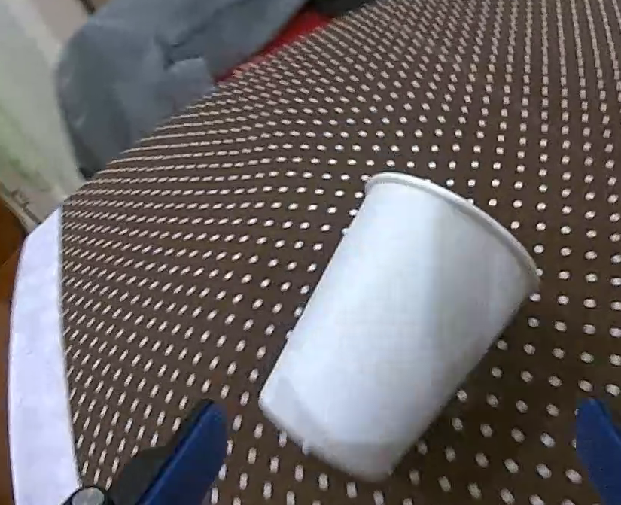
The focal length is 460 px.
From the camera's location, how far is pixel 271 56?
362 millimetres

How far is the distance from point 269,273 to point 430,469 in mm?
119

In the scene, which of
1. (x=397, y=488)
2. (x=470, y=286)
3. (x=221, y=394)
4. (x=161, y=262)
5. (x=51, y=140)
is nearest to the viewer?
(x=470, y=286)

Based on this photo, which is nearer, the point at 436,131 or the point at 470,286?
the point at 470,286

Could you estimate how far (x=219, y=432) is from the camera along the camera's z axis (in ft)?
0.36

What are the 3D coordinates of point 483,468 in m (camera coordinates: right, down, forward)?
(0.056, 0.073, 0.137)

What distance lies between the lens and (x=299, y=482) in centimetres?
16.1

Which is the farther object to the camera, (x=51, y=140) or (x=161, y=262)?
(x=51, y=140)

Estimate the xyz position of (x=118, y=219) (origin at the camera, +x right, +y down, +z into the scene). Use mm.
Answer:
(-138, -24, 313)

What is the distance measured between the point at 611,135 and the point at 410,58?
0.480ft

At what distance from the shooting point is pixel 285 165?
266 millimetres

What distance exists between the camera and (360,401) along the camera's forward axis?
11.9 cm

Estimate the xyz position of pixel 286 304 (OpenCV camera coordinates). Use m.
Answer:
(-0.011, 0.023, 0.210)

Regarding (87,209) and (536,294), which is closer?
(536,294)

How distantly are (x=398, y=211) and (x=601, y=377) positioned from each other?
96 millimetres

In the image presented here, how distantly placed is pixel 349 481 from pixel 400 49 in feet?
0.89

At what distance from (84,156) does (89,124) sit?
0.04 meters

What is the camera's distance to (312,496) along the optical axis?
15.6 cm

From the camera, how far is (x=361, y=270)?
12.5 cm

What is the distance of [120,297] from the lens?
0.26m

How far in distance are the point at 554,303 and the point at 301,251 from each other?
118mm

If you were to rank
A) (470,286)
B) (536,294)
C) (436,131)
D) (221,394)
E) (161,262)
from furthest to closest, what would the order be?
(161,262) > (436,131) > (221,394) > (536,294) > (470,286)

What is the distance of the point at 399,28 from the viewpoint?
12.50 inches
